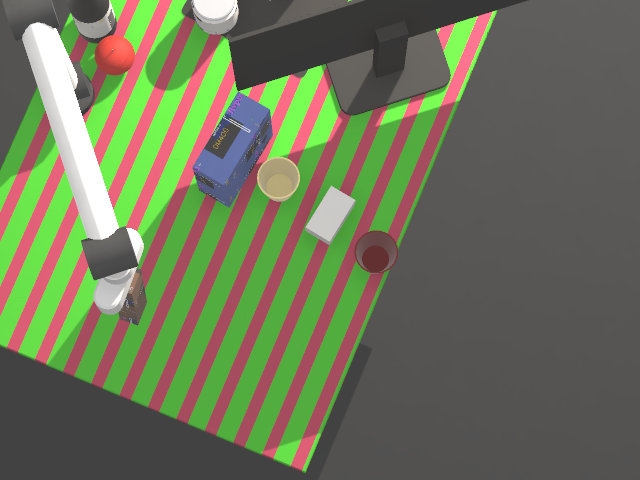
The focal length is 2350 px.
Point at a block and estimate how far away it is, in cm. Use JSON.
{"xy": [330, 215], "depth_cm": 437.5}
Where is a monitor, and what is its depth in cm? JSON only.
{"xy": [360, 48], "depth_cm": 429.4}
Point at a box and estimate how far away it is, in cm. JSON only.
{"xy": [233, 149], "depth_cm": 421.1}
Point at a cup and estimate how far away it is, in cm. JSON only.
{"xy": [278, 178], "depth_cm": 442.6}
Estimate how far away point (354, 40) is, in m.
4.22
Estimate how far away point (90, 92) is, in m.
4.42
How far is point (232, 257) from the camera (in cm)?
440.5
